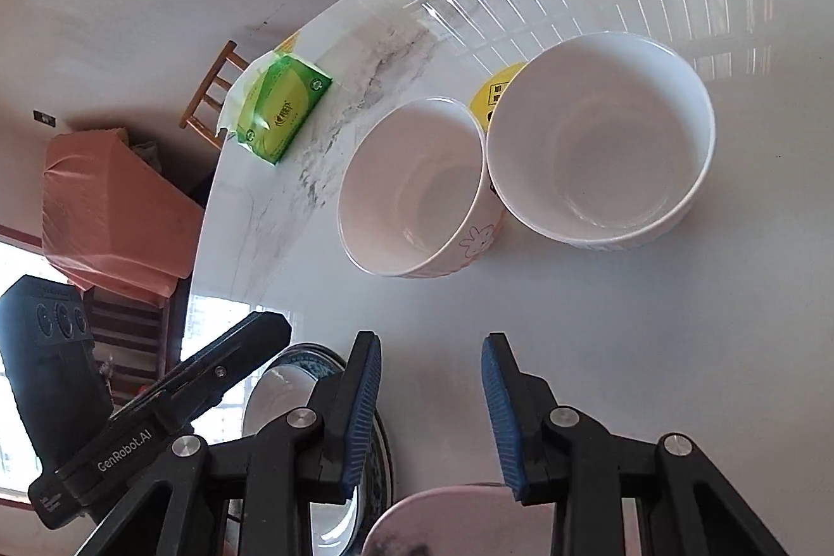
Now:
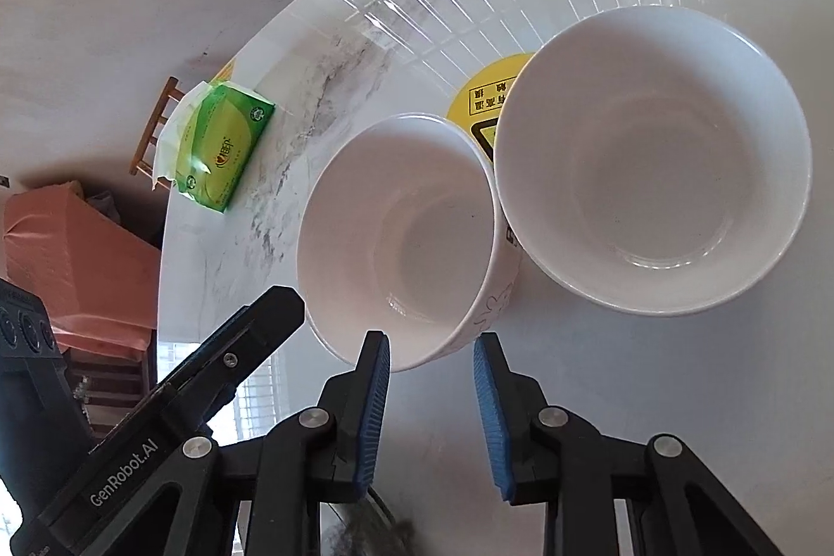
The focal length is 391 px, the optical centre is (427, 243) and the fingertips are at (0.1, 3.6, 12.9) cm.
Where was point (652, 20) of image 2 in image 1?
[616, 44]
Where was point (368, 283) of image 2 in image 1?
[391, 221]
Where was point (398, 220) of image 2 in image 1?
[420, 177]
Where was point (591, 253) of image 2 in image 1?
[559, 212]
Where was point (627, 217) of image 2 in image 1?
[593, 193]
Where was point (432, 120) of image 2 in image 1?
[454, 104]
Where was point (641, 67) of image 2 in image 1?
[613, 78]
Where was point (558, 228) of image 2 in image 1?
[531, 190]
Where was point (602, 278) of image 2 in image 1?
[566, 232]
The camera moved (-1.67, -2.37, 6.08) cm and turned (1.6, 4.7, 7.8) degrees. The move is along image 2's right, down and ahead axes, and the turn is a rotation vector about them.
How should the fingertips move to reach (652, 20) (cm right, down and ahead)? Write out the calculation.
Same point in image 1: (616, 44)
Lens distortion: too large to triangulate
Estimated depth ≈ 11.2 cm
Right of the camera ≈ 8.5 cm
Down from the camera ≈ -8.5 cm
From the fingertips = (right, down, depth) - fingertips = (8.5, -8.5, 11.2) - (0.1, 3.6, 12.9) = (8.4, -12.1, -1.7) cm
Between the fingers? no
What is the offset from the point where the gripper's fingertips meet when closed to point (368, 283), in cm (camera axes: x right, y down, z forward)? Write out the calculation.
Same point in image 1: (391, 221)
Lens distortion: small
Without the rotation = (391, 221) rotated by (-1.6, -4.7, -7.8) degrees = (357, 239)
Parallax in y = 239 - 283 = -44 px
Pixels from centre = 239 - 243 = -4 px
Depth = (focal length × move down - pixels from centre × move ahead) / parallax = (391 × (-2.37) - (-4) × 6.08) / (-44) = (-926.67 - (-24.32)) / (-44) = -902.35 / (-44) = 20.5 cm
Right of the camera = (x - centre x) × depth / focal length = (368 - 427) × 20.5 / 391 = -3.1 cm
Down from the camera = (y - centre y) × depth / focal length = (283 - 243) × 20.5 / 391 = 2.1 cm
From the fingertips = (right, down, depth) - fingertips = (-3.1, 2.1, 20.5) - (0.1, 3.6, 12.9) = (-3.2, -1.5, 7.6) cm
Between the fingers? no
